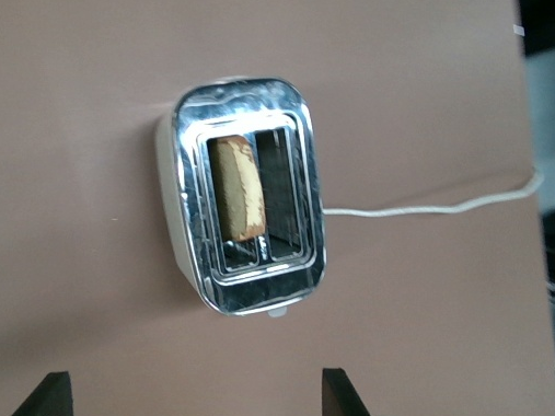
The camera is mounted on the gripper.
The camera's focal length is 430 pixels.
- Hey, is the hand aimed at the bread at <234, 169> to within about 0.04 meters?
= nope
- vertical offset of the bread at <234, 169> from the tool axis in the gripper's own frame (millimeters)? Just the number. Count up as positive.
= 82
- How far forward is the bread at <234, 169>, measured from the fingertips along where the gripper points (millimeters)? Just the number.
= 254
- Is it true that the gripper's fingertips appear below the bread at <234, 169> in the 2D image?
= yep
